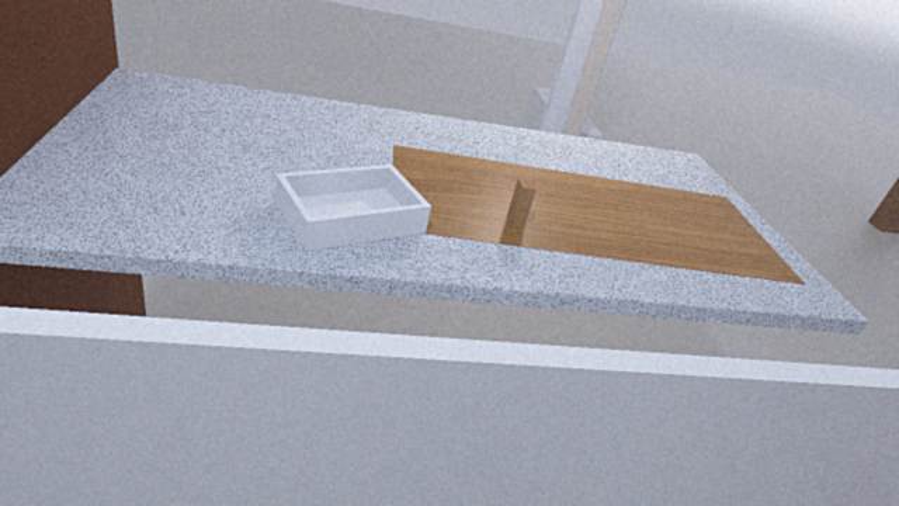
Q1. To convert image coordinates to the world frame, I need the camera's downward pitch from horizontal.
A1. 33 degrees

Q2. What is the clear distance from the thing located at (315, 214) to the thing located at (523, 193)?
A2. 148 millimeters

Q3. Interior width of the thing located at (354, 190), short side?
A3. 111 millimeters

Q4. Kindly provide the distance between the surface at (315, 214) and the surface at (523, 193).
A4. 313 millimeters

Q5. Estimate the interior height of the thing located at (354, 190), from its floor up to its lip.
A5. 37 millimeters

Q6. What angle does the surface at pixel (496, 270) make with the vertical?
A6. 90 degrees

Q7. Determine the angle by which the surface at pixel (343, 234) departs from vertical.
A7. 0 degrees

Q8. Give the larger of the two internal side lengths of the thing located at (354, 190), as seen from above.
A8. 166 millimeters

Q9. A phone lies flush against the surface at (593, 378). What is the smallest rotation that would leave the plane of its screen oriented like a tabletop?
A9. 90 degrees

